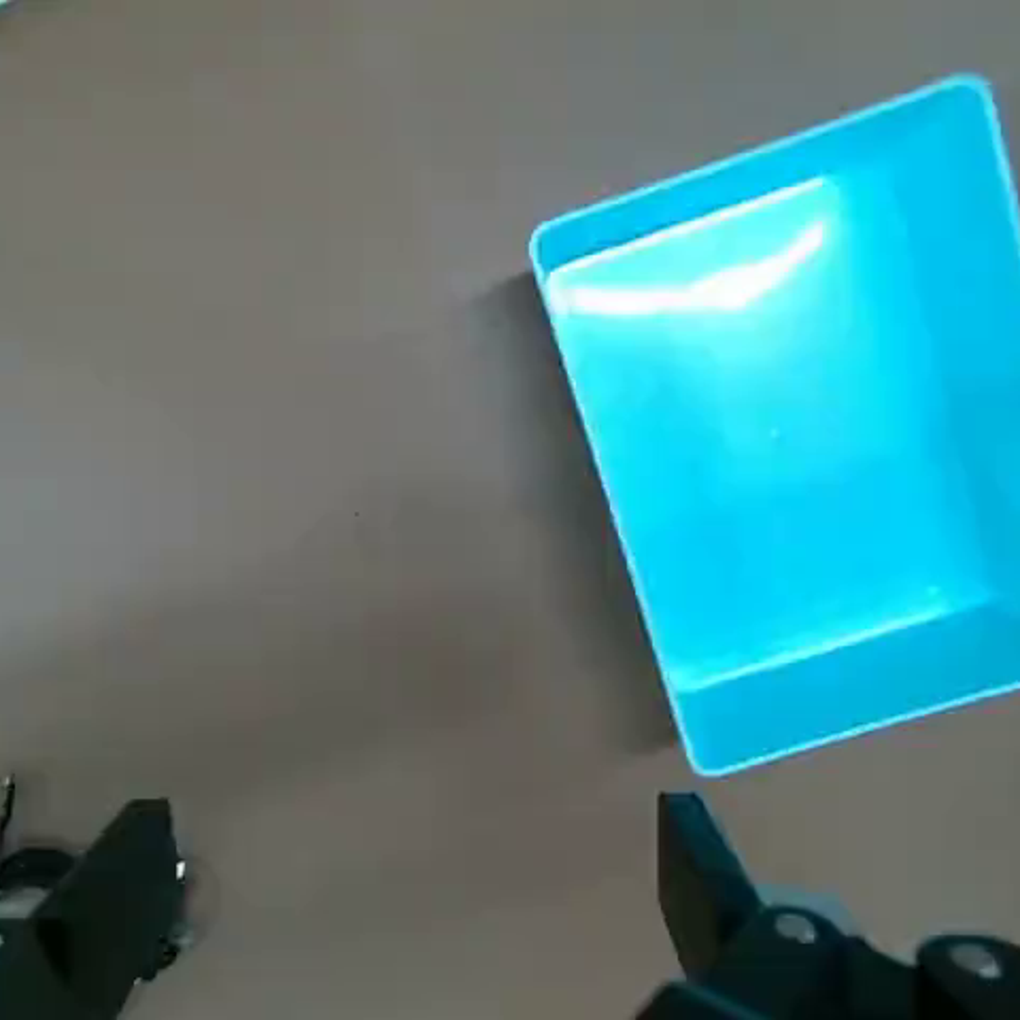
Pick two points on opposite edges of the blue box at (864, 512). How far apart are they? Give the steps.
Physical span ≈ 32.5 cm
Edge pixels: (753, 152), (926, 712)
Apparent span = √((926 - 753)² + (712 - 152)²) = 586 px
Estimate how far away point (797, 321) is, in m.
0.516
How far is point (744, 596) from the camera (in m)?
0.544
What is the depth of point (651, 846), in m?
0.575
